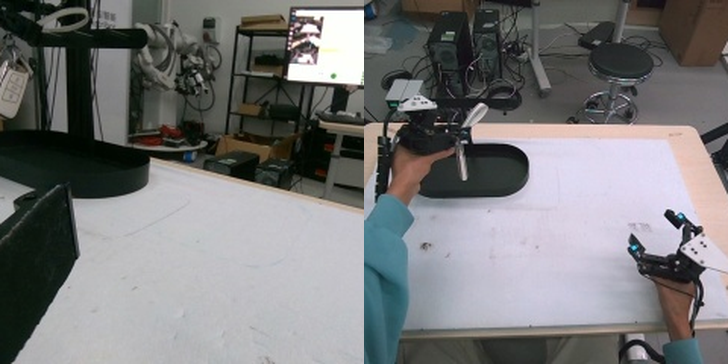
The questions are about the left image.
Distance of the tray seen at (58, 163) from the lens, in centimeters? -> 51.2 centimeters
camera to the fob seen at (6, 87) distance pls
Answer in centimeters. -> 38.6 centimeters
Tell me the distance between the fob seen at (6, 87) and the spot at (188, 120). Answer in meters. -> 3.271 meters
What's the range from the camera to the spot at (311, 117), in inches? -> 116.8 inches
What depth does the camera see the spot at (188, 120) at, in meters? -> 3.596 meters
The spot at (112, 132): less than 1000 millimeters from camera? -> No
